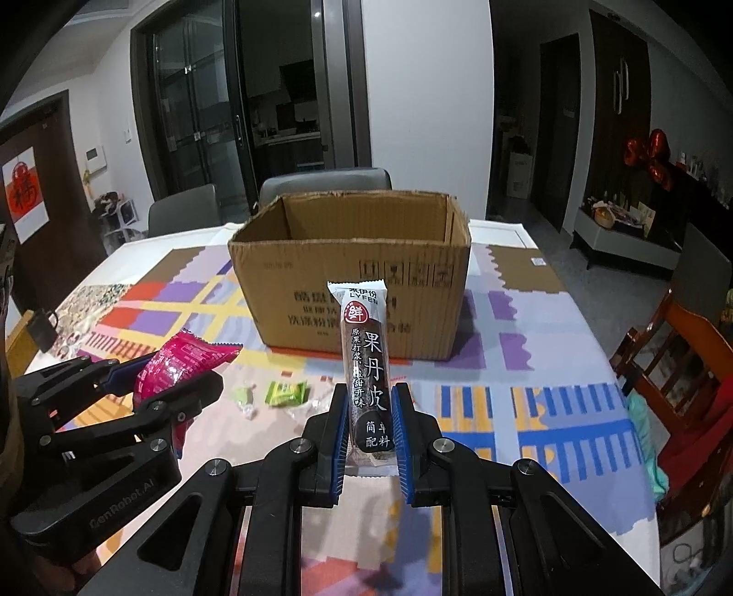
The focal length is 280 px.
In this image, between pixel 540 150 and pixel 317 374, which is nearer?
pixel 317 374

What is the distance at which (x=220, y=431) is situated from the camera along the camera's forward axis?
0.849 ft

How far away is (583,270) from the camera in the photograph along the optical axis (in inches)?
69.10

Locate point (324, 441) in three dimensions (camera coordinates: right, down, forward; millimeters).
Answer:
(-14, 39, 81)

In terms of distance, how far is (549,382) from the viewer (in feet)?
0.92

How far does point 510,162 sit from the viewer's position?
2704 mm

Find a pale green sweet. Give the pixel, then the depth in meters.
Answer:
(243, 395), 0.285 meters

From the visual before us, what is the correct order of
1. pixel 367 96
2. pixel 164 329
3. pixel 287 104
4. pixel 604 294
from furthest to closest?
pixel 287 104 > pixel 604 294 > pixel 367 96 > pixel 164 329

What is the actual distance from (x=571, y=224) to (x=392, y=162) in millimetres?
1883

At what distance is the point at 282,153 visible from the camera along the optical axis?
2.99 m

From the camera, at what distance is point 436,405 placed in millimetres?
277

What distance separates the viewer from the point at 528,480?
0.06 meters

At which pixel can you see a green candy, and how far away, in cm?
[287, 393], 28.3 cm

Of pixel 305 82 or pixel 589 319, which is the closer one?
pixel 589 319

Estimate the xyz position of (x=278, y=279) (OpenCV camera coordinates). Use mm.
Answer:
(-91, -36, 268)

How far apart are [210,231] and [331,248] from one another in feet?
2.27

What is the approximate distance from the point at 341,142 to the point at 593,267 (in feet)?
6.96

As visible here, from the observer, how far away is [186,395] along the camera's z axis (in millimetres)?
112

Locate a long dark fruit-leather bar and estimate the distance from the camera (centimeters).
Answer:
(367,362), 12.0 centimeters

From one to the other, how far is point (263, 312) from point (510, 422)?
293mm
